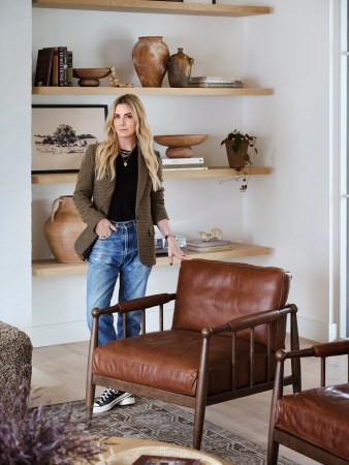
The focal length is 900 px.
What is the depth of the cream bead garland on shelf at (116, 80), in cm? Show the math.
Opposite edges: (110, 67), (132, 87)
True size ≈ 18.9 cm
Apparent size = √((132 − 110)² + (87 − 67)²) = 30 px
Depth = focal length × true size ÷ apparent size = 900 × 18.9 ÷ 30 = 567.0 cm
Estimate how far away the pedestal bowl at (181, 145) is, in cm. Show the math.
Opposite edges: (153, 139), (207, 138)
True size ≈ 36.5 cm
Apparent size = √((207 − 153)² + (139 − 138)²) = 54 px
Depth = focal length × true size ÷ apparent size = 900 × 36.5 ÷ 54 = 608.3 cm
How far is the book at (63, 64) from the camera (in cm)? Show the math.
Opposite edges: (62, 46), (62, 86)
True size ≈ 24.5 cm
Apparent size = 86 − 46 = 40 px
Depth = focal length × true size ÷ apparent size = 900 × 24.5 ÷ 40 = 551.2 cm
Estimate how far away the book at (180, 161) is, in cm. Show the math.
Opposite edges: (162, 161), (203, 161)
True size ≈ 28.0 cm
Apparent size = 203 − 162 = 41 px
Depth = focal length × true size ÷ apparent size = 900 × 28.0 ÷ 41 = 614.6 cm
